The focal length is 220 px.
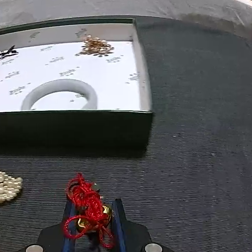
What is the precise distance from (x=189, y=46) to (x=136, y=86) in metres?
0.171

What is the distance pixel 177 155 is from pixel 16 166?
11.9cm

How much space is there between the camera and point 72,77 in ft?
0.754

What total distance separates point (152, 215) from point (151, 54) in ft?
0.740

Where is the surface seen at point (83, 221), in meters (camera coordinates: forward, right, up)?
(0.102, -0.021, -0.048)

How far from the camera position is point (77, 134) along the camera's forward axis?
0.487 feet

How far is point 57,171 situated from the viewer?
14.4 cm

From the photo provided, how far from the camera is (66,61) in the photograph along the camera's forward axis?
10.14 inches

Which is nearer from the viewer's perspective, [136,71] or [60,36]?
[136,71]

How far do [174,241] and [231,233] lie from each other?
40mm

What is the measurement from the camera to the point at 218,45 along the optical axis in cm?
35.7

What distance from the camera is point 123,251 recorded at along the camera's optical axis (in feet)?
0.235

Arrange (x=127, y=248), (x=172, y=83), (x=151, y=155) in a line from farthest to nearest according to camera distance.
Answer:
(x=172, y=83) → (x=151, y=155) → (x=127, y=248)

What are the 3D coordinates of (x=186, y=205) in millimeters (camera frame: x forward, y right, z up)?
(130, 40, -49)

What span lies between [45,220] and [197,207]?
3.78 inches

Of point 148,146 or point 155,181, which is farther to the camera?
point 148,146

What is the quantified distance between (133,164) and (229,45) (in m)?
0.344

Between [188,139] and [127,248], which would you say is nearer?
[127,248]

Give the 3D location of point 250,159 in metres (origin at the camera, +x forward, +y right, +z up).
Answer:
(0.160, 0.105, -0.024)

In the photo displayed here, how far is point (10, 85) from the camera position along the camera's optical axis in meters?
0.222

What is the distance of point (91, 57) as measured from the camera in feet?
0.868

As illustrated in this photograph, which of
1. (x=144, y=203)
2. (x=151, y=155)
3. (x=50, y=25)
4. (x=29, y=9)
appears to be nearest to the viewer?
(x=144, y=203)

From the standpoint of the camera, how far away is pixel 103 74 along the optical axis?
0.766ft
